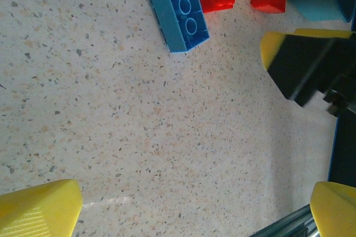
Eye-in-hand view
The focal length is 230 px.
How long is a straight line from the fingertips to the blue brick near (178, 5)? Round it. approx. 14 centimetres
